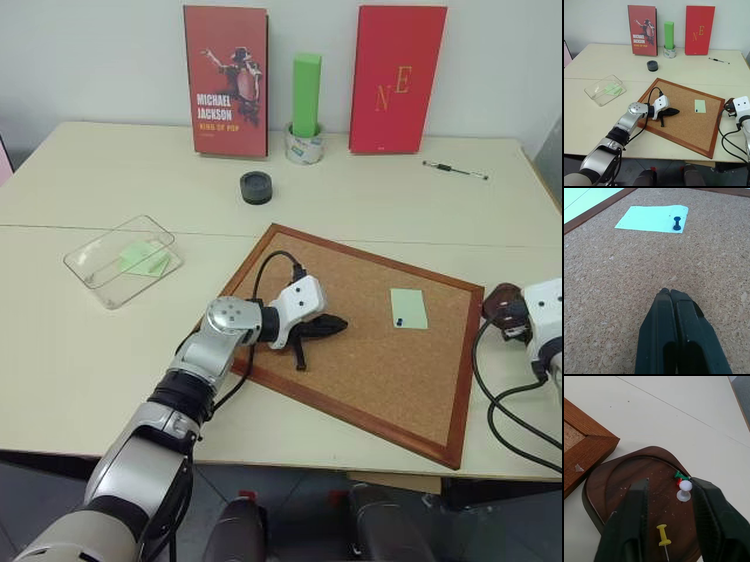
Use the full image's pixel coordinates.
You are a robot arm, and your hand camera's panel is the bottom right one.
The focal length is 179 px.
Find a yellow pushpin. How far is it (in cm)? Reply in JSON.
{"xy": [664, 537], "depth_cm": 11.5}
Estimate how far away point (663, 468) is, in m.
0.158
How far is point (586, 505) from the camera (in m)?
0.110
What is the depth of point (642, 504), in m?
0.071
